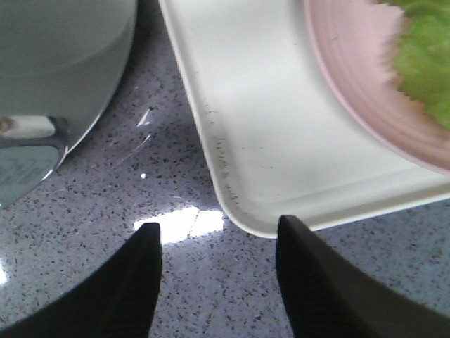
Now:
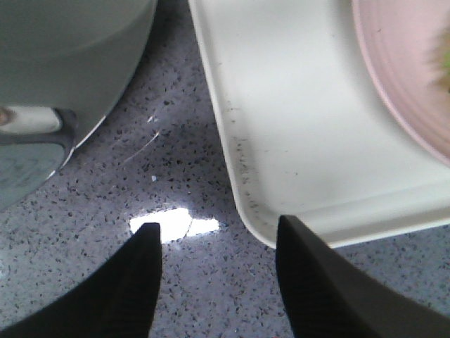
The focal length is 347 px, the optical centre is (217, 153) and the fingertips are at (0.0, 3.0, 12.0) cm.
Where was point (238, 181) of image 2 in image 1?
[218, 176]
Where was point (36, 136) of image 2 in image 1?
[34, 140]
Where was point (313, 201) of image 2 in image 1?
[288, 191]
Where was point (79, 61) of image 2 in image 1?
[70, 75]
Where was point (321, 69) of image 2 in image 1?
[287, 74]
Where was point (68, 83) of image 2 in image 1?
[61, 94]
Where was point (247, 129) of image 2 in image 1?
[224, 129]
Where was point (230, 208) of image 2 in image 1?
[213, 200]
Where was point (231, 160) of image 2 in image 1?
[211, 157]
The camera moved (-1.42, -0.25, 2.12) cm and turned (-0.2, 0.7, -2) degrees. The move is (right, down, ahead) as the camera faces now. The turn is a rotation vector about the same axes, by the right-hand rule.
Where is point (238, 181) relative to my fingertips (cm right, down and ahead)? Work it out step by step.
Same point in image 1: (218, 176)
Lens distortion: small
Without the rotation = (218, 176) rotated by (0.2, -0.7, 2) degrees = (213, 175)
Shift in x = 213 - 238 = -25 px
Pixels from centre = 213 - 217 = -4 px
Depth = (focal length · move right - pixels from centre · move ahead) / shift = (347 · (-1.42) - (-4) · 2.12) / (-25) = (-492.74 - (-8.48)) / (-25) = -484.26 / (-25) = 19.4 cm
Right of the camera = (x - centre x) · depth / focal length = (238 - 217) · 19.4 / 347 = 1.2 cm
Down from the camera = (y - centre y) · depth / focal length = (181 - 153) · 19.4 / 347 = 1.6 cm
Offset = (right, down, depth) - fingertips = (1.2, 1.6, 19.4) - (0.0, 3.0, 12.0) = (1.2, -1.4, 7.4) cm
Between the fingers? no
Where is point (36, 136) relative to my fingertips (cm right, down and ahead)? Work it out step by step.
Same point in image 1: (34, 140)
Lens distortion: small
Without the rotation = (34, 140) rotated by (0.2, -0.7, 2) degrees = (29, 132)
Shift in x = 29 - 36 = -7 px, too small to triangulate
Depth by eye ≈ 11.9 cm
Right of the camera = (x - centre x) · depth / focal length = (36 - 217) · 11.9 / 347 = -6.2 cm
Down from the camera = (y - centre y) · depth / focal length = (136 - 153) · 11.9 / 347 = -0.6 cm
Offset = (right, down, depth) - fingertips = (-6.2, -0.6, 11.9) - (0.0, 3.0, 12.0) = (-6.2, -3.6, -0.1) cm
Between the fingers? no
